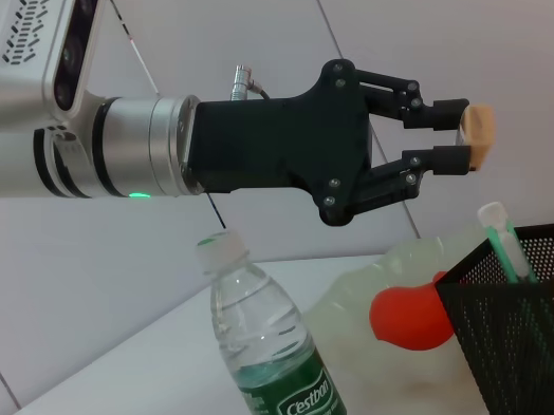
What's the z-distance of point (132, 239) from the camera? Close to 0.999 metres.
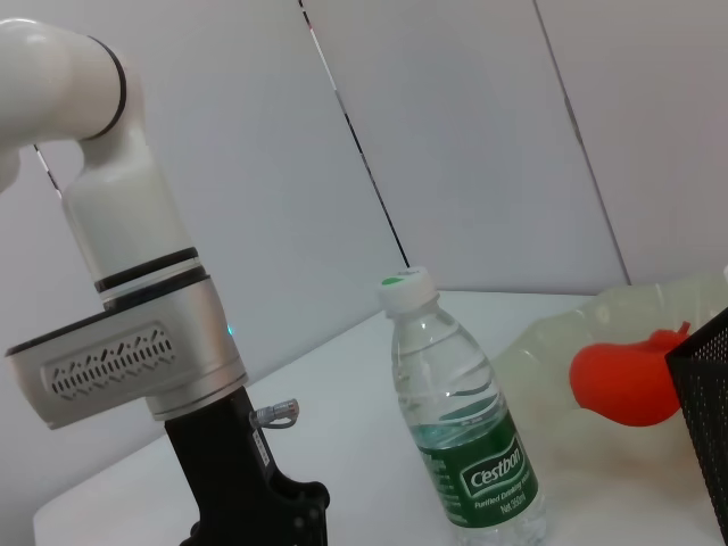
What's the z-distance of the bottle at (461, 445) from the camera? Close to 0.386 metres.
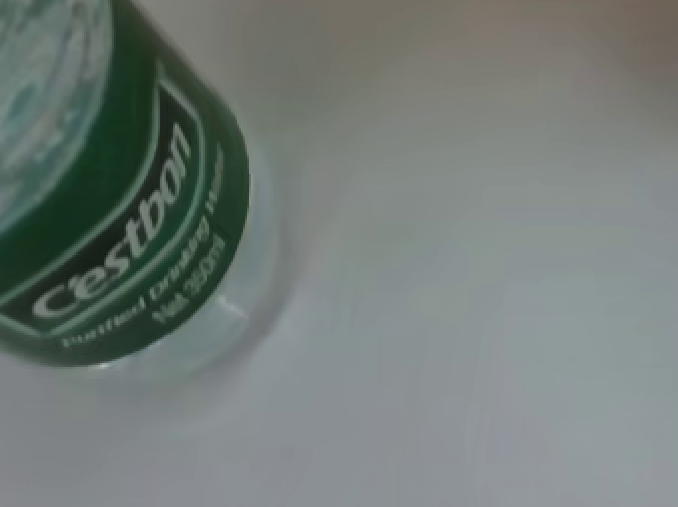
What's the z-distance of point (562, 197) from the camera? Close to 0.223 metres.
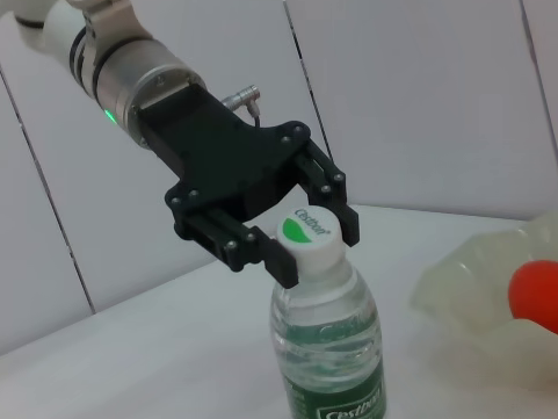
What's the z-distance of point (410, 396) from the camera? Close to 0.492 metres.
